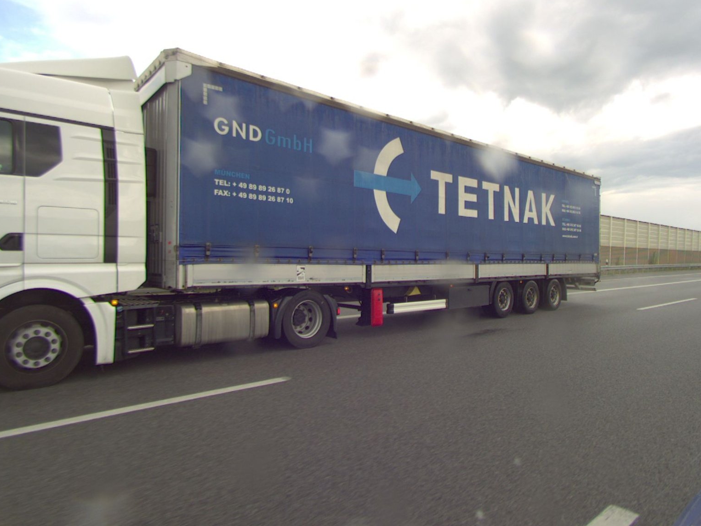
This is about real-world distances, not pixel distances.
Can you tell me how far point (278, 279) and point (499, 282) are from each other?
611cm

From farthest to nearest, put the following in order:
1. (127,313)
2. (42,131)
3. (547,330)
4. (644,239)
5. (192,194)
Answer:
(644,239), (547,330), (192,194), (127,313), (42,131)

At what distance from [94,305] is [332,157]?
13.5 ft

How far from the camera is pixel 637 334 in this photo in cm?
860

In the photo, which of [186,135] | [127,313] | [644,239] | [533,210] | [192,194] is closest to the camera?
[127,313]

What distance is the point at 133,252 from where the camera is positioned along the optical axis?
18.8 feet

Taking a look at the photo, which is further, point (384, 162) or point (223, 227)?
point (384, 162)

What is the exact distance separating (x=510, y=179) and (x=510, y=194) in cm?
38

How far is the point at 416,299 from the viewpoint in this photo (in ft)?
30.4

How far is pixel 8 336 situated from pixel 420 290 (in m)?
6.73

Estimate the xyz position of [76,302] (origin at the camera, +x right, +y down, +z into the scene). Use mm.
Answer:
(-3331, 467, 5623)

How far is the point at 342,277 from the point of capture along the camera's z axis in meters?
7.77

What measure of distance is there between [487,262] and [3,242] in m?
8.85

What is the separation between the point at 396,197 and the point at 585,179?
8290 millimetres

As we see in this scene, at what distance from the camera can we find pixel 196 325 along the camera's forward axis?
6.27m

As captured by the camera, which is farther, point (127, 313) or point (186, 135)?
point (186, 135)

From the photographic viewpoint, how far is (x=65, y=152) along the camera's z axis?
5.19 m

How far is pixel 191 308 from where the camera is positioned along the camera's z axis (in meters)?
6.31

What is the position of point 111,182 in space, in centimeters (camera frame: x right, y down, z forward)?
(-290, -95, 558)

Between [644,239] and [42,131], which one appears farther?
[644,239]

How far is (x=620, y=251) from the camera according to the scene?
157ft

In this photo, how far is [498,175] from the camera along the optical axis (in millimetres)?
10794

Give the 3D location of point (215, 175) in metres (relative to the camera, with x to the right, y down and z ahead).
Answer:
(-1.87, -1.17, 6.37)
